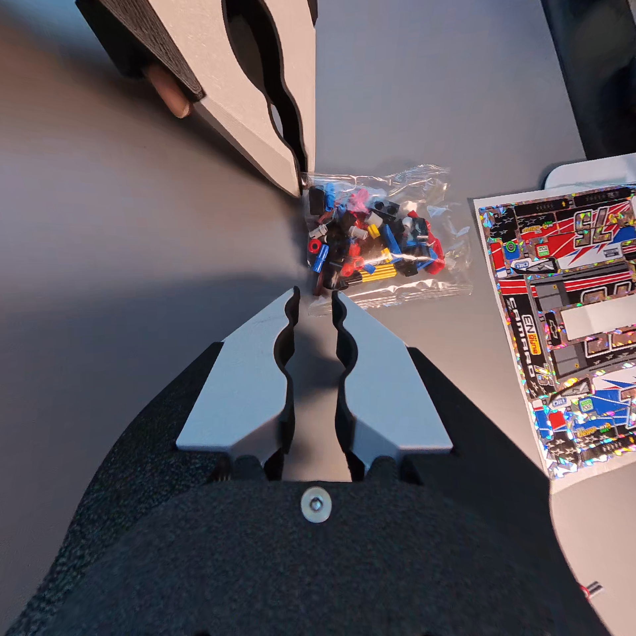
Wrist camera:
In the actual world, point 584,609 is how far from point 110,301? About 180 mm.
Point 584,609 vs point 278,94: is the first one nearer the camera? Yes.
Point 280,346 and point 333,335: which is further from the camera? Point 333,335.
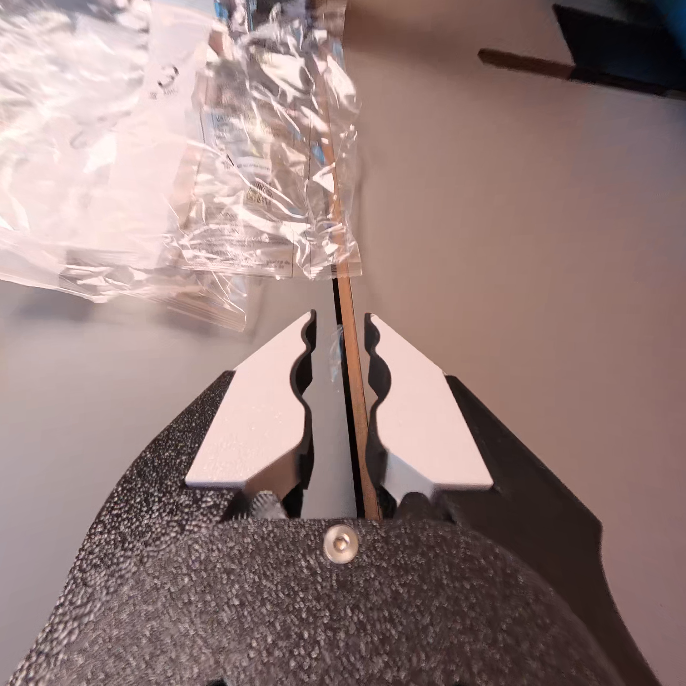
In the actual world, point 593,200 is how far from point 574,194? About 19 mm.
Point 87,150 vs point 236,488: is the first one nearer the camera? No.
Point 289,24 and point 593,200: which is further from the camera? Point 593,200.
